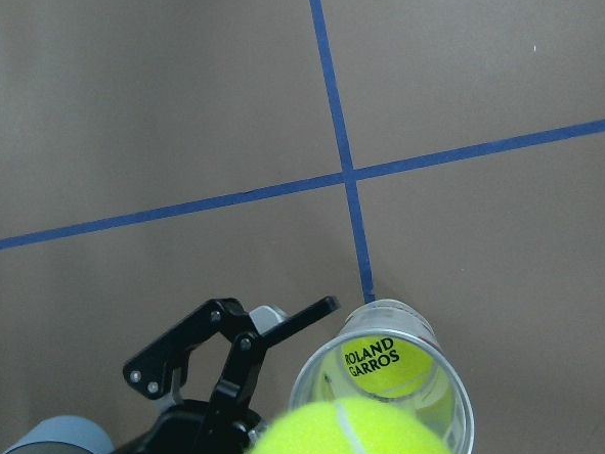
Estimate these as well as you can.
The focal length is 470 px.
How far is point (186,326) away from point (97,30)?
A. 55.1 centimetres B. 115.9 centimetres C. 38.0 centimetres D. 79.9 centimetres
C. 38.0 centimetres

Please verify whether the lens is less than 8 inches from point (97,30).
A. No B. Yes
A. No

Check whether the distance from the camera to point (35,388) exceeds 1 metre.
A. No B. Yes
A. No

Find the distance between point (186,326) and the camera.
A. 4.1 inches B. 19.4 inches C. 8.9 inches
C. 8.9 inches

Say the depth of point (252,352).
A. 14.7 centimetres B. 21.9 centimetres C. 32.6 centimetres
B. 21.9 centimetres

